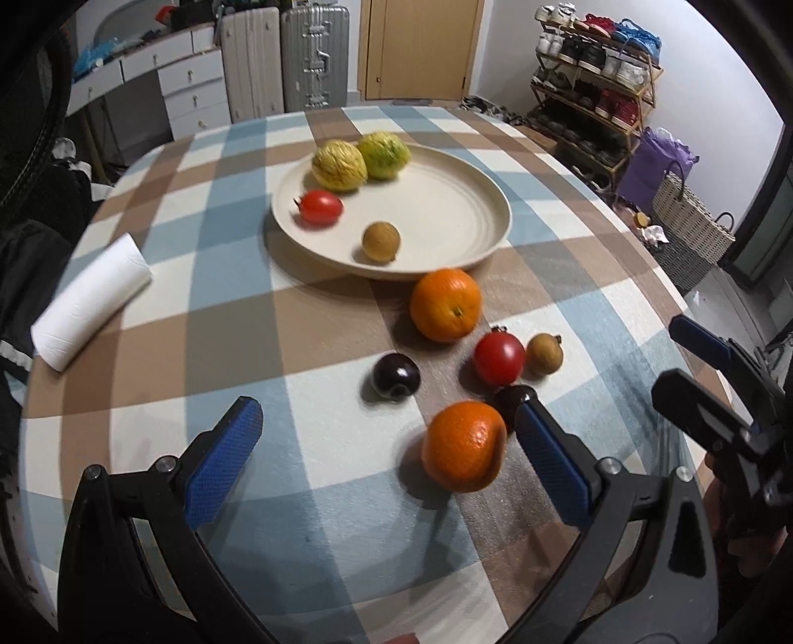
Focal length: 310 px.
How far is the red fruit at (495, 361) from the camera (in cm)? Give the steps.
True span ≈ 3.1 cm
Opposite edges: (480, 377), (518, 339)
Span in the image = √((518 - 480)² + (377 - 339)²) = 54 px
Depth = focal length · true span / span in the image = 310 · 3.1 / 54 = 17.8 cm
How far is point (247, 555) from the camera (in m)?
0.116
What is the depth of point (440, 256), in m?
0.242
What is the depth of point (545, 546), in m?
0.125
